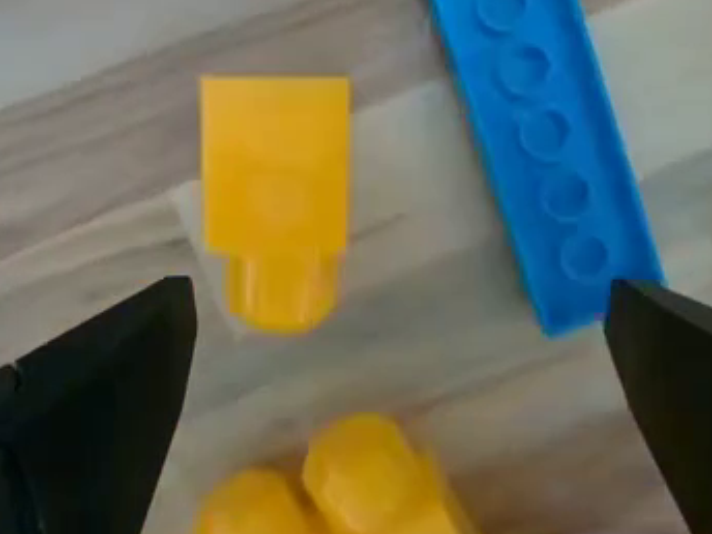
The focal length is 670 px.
### If a printed copy of the photo were rotated by 180 degrees once, where would the flat blue studded plate seen at (541, 121) be, left or right?
left

### If you had to point to where the flat blue studded plate seen at (541, 121) isn't, would you point right or left of centre?
left

